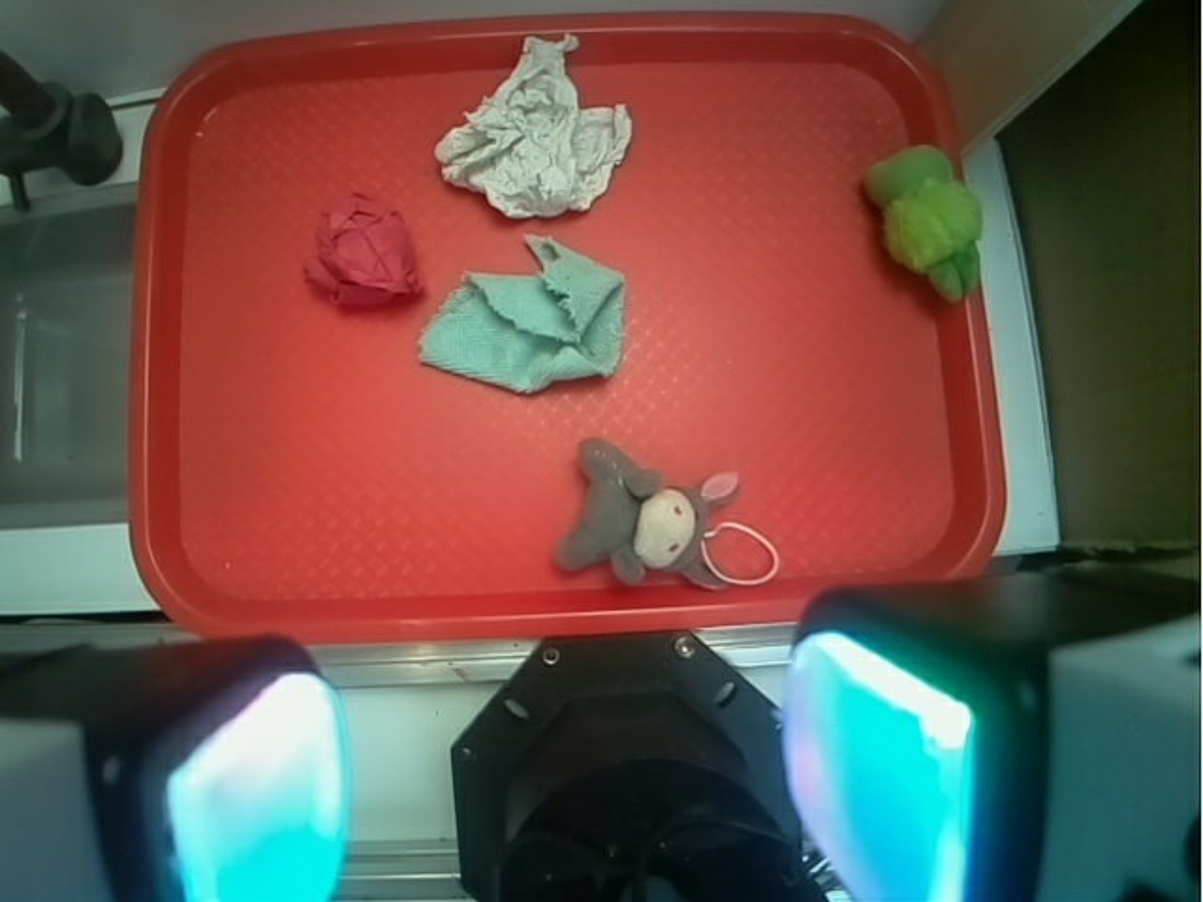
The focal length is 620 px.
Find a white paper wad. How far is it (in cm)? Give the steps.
Pixel: (534, 143)
Endpoints: (494, 95), (606, 189)
Apparent span = sqrt((606 - 494)**2 + (189 - 95)**2) = 146 px
Real span ~ 6.4 cm
Depth = focal length * real span / apparent span = 620 * 6.4 / 146 = 27.2 cm
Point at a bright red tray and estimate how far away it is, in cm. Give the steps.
Pixel: (809, 470)
Endpoints: (133, 346), (984, 307)
Apparent span = sqrt((984 - 133)**2 + (346 - 307)**2) = 852 px
Real span ~ 38.7 cm
Depth = focal length * real span / apparent span = 620 * 38.7 / 852 = 28.2 cm
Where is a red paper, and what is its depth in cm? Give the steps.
Pixel: (365, 252)
Endpoints: (349, 200), (369, 307)
Apparent span = sqrt((369 - 349)**2 + (307 - 200)**2) = 109 px
Real span ~ 4.4 cm
Depth = focal length * real span / apparent span = 620 * 4.4 / 109 = 25.0 cm
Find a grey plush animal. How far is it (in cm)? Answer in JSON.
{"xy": [649, 521], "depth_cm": 24.5}
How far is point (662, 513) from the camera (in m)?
0.244
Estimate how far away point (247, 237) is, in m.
0.285
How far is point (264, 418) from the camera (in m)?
0.278
